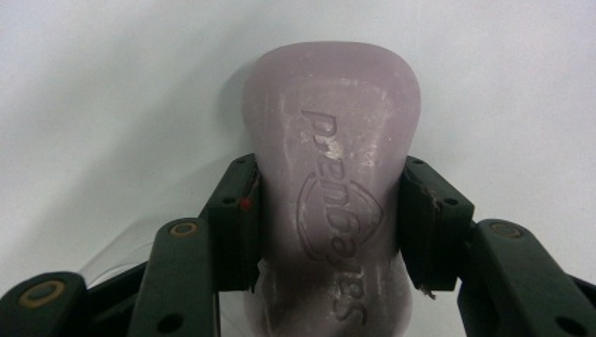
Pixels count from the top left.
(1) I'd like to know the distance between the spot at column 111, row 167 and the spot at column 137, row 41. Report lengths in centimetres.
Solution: 4.5cm.
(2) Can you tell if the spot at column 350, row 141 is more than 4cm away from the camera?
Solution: Yes.
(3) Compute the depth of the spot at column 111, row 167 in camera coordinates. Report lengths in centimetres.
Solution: 10.8cm.
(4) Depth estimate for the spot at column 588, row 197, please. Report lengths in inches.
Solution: 4.3in.
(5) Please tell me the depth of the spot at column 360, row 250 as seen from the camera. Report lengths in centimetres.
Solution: 6.9cm.
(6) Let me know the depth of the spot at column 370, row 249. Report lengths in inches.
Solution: 2.7in.
